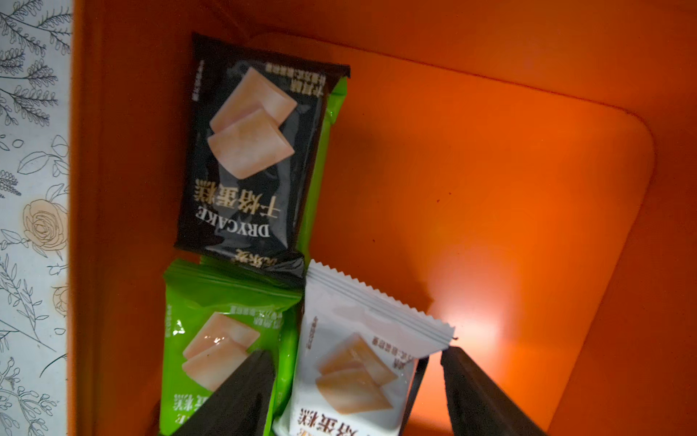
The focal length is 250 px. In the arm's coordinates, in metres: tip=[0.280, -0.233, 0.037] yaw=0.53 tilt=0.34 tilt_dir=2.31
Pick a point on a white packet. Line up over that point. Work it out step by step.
White packet: at (366, 338)
Where the gripper would land: (353, 358)
Error right in the picture ≈ 0.005 m
Error up in the picture ≈ 0.012 m
Picture right, in the arm's axes = (cos(yaw), sin(yaw)) = (cos(0.53), sin(0.53)) = (0.863, 0.506)
Picture up, in the arm's axes = (-sin(yaw), cos(yaw)) = (-0.506, 0.863)
Move = error right * picture right + error up * picture up = 0.005 * (0.863, 0.506) + 0.012 * (-0.506, 0.863) = (-0.002, 0.013) m
Target = tip + move = (0.280, -0.233) + (-0.002, 0.013) = (0.278, -0.220) m
Distance to move = sqrt((-0.002)^2 + 0.013^2) = 0.013 m
Lined up before the move (within 0.02 m)? 0.013 < 0.02, so yes
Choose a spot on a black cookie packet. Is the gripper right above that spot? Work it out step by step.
Black cookie packet: at (262, 96)
Where the gripper would land: (353, 358)
Error right in the picture ≈ -0.030 m
Error up in the picture ≈ 0.089 m
Picture right, in the arm's axes = (cos(yaw), sin(yaw)) = (cos(0.53), sin(0.53)) = (0.863, 0.506)
Picture up, in the arm's axes = (-sin(yaw), cos(yaw)) = (-0.506, 0.863)
Move = error right * picture right + error up * picture up = -0.030 * (0.863, 0.506) + 0.089 * (-0.506, 0.863) = (-0.071, 0.062) m
Target = tip + move = (0.280, -0.233) + (-0.071, 0.062) = (0.209, -0.171) m
Distance to move = sqrt((-0.071)^2 + 0.062^2) = 0.094 m
Lined up (within 0.02 m)? 0.094 >= 0.02, so no
